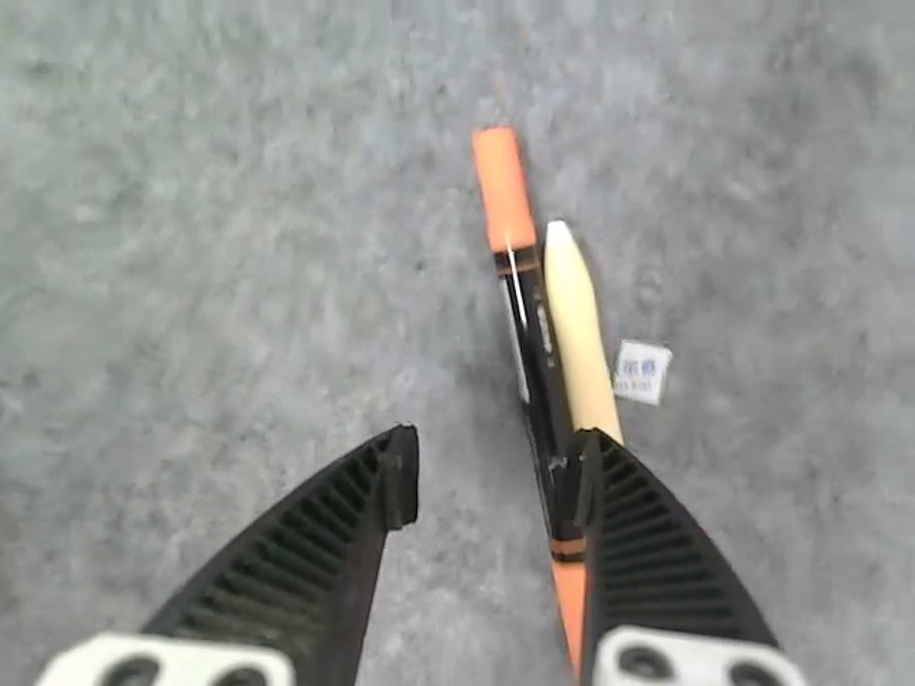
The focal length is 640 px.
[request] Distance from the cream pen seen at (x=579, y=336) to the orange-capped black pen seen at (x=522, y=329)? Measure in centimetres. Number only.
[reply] 1.3
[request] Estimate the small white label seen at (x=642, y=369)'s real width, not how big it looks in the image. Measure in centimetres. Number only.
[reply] 1.3
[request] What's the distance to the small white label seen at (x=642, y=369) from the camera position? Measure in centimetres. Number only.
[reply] 15.9
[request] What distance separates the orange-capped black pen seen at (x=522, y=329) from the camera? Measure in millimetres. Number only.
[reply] 147
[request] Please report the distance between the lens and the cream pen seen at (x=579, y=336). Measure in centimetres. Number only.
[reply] 14.7
